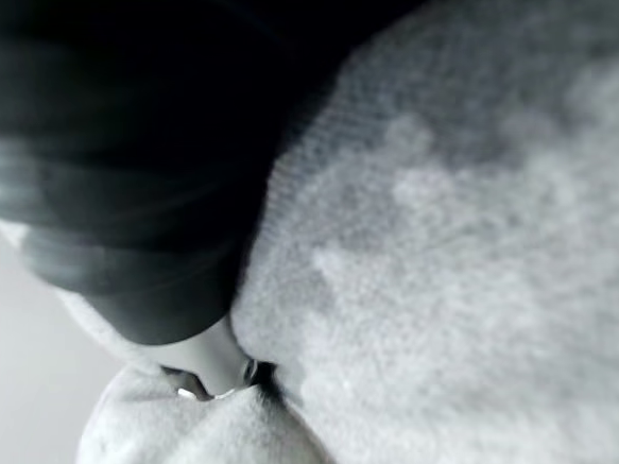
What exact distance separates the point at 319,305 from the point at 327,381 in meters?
0.017

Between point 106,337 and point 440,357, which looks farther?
point 106,337

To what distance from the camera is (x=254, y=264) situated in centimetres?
7.1

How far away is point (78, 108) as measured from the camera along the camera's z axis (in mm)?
45

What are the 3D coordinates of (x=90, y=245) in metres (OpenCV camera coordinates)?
(-0.043, 0.003, 0.062)

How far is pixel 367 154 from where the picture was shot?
2.40 inches

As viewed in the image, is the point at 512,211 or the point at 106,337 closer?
the point at 512,211

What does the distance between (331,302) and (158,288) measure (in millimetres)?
38

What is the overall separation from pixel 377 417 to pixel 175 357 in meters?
0.049

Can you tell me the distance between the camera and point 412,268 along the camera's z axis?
54 millimetres

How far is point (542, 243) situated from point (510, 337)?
14 mm

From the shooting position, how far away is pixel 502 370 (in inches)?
1.76

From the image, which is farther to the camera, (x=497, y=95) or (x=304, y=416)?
(x=304, y=416)

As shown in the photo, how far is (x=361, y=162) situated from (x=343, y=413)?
0.170 ft

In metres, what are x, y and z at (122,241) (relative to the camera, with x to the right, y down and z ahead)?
(-0.037, 0.002, 0.063)

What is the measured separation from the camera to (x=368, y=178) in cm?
5.9

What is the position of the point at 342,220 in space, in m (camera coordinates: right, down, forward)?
(0.007, -0.002, 0.061)

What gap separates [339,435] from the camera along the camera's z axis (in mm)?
67

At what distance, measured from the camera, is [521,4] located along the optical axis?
0.047m

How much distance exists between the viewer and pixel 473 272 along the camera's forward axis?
0.157ft
